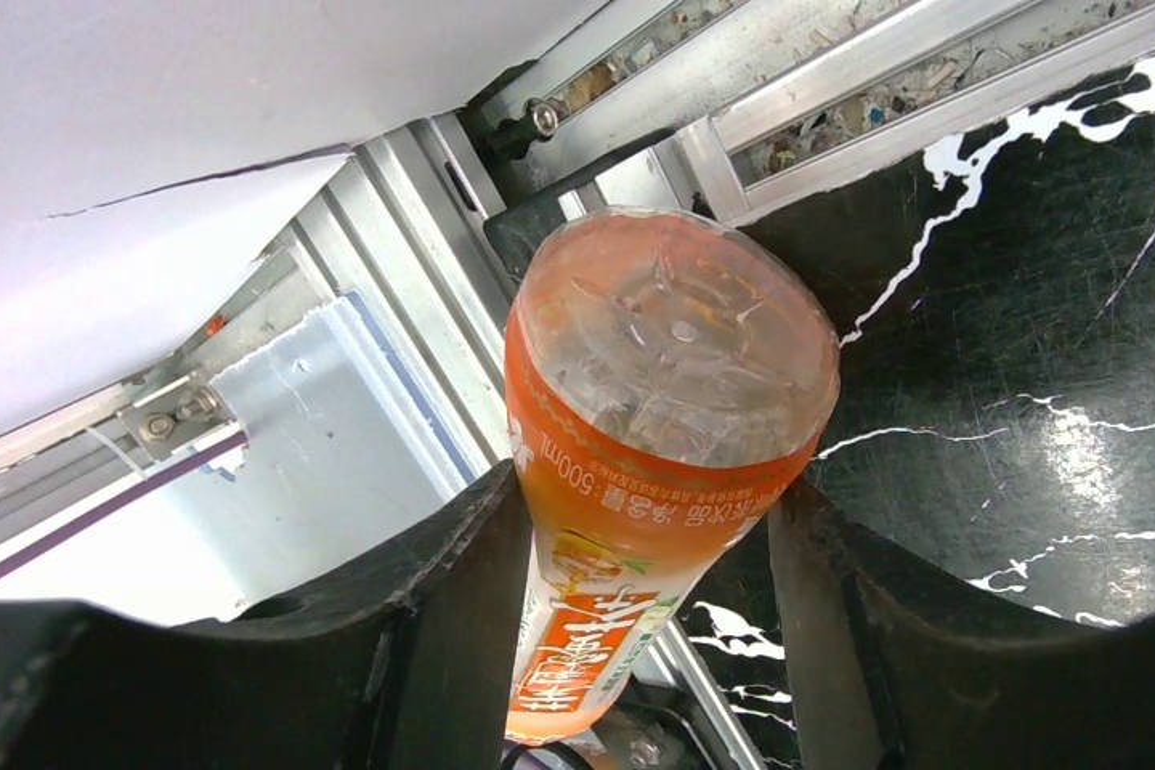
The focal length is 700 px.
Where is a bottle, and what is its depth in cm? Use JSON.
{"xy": [671, 348], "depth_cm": 11.4}
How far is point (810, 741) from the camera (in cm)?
10.6
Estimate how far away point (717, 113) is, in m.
0.162
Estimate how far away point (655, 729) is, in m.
0.296
